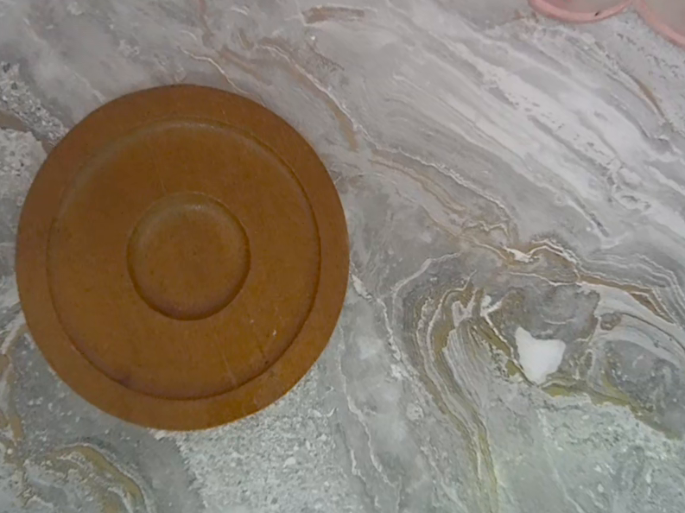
- Give your best guess for how wide the wooden coaster @ (181, 226) is. Report lengths in centimetres. A rough figure will do. Spell it out.
- Eleven centimetres
- Need depth of the wooden coaster @ (181, 226) from the camera. Report lengths in centimetres. A rough figure will do. Spell it out.
- Twenty centimetres
